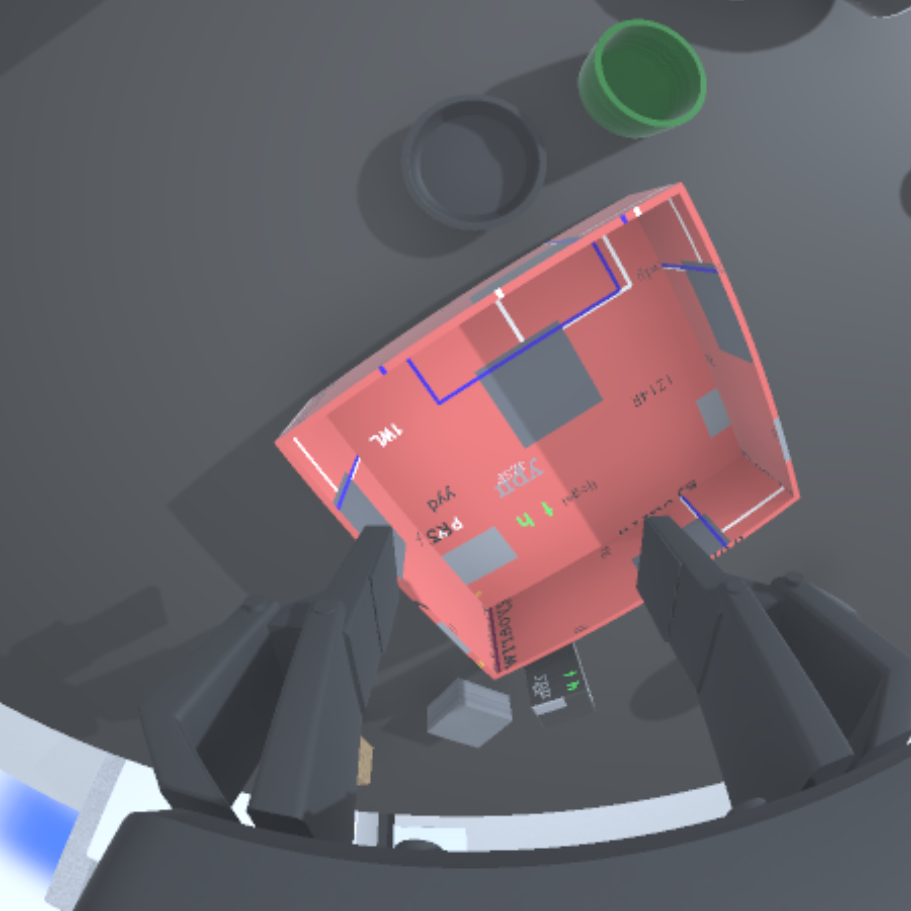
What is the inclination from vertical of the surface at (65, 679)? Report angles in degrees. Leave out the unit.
90
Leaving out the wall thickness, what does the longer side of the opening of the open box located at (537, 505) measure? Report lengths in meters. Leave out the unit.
0.155
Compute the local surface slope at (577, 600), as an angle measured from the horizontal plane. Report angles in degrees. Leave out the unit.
90
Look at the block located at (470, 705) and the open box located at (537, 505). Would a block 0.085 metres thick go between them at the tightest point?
No
